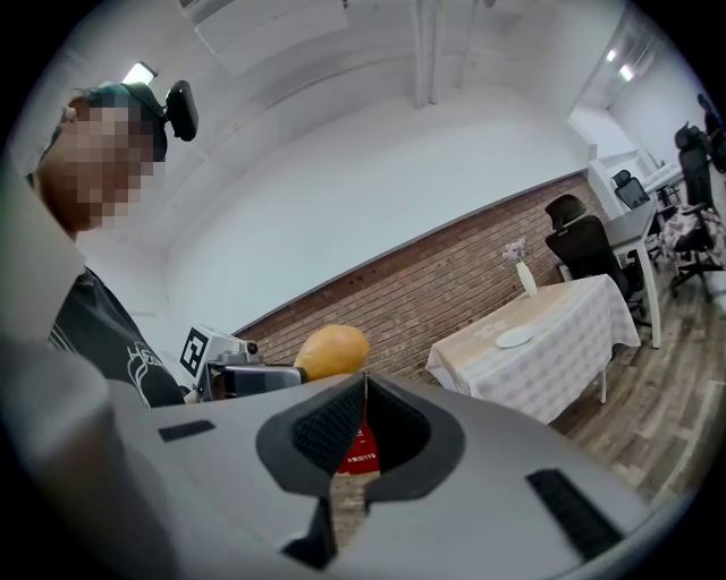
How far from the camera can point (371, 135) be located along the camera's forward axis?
50.92 inches

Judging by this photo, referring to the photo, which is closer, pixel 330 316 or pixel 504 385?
pixel 504 385

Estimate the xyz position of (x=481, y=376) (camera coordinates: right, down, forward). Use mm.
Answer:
(363, 273, 438)

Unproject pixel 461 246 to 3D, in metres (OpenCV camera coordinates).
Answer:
(0.745, -0.331, 1.203)

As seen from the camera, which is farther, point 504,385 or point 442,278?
point 442,278

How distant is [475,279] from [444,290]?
0.884 feet

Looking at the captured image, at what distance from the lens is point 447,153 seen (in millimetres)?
1164

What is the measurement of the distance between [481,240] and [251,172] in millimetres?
2396

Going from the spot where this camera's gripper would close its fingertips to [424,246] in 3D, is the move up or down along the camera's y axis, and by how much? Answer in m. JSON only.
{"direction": "up", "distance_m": 0.381}

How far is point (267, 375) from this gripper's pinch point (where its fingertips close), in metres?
0.112

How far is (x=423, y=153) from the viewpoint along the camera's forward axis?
1.195 m

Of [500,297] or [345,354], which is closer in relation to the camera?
[345,354]

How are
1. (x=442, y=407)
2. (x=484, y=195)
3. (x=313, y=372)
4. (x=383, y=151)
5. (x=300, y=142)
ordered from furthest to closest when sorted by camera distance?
(x=300, y=142), (x=383, y=151), (x=484, y=195), (x=313, y=372), (x=442, y=407)

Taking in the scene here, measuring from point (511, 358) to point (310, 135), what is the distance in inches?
92.61

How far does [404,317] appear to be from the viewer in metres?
1.221

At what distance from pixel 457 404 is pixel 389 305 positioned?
1.200m

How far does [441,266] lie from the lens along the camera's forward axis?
1.214 meters

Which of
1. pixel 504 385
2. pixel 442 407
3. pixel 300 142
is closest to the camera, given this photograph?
pixel 442 407

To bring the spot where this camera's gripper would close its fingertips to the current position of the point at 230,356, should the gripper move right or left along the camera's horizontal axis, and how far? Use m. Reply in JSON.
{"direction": "left", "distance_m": 0.159}

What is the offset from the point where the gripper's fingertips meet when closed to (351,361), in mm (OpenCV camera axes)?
(-7, 20, 56)

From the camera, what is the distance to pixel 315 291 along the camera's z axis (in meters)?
1.356

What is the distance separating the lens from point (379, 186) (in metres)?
1.218

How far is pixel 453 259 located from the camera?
1.204 metres

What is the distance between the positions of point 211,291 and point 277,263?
2.959 ft

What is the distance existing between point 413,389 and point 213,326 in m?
2.034

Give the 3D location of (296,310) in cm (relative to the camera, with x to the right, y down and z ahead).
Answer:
(-56.9, 18.3, 136.8)

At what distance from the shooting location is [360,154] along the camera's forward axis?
1282 mm
